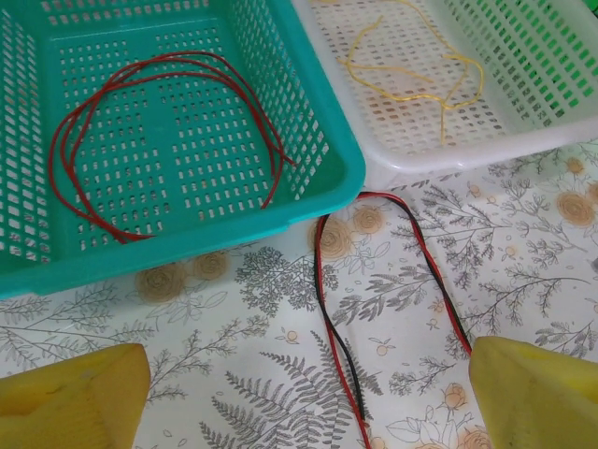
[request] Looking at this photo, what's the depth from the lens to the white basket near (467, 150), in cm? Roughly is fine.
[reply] It's about 25 cm away.
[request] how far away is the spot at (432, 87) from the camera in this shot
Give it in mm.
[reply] The spot at (432, 87) sits about 409 mm away.
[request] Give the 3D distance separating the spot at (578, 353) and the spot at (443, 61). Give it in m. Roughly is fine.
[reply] About 0.33 m apart.
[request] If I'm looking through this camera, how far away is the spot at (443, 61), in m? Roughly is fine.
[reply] I'd estimate 0.43 m.
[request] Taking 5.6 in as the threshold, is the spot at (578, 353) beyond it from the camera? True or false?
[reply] True
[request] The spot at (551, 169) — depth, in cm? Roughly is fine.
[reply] The camera is 39 cm from the spot at (551, 169).
